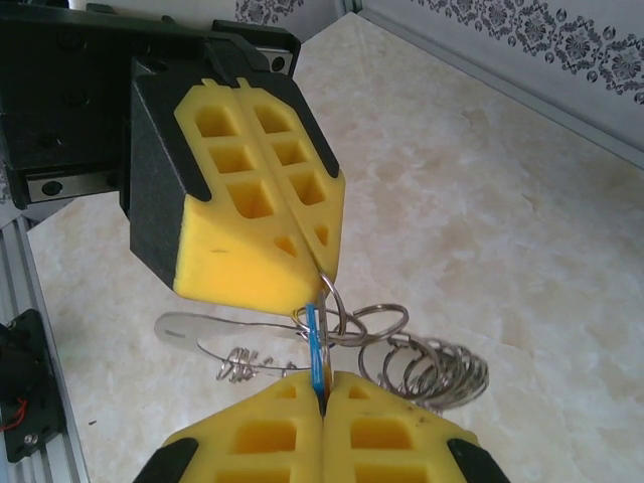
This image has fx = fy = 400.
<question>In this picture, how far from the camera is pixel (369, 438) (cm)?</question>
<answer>7.2</answer>
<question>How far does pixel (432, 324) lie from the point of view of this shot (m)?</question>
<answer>0.423</answer>
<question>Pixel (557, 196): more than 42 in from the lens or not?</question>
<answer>No.</answer>
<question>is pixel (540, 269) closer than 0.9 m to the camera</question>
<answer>Yes.</answer>
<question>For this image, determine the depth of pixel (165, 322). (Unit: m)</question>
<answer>0.507</answer>
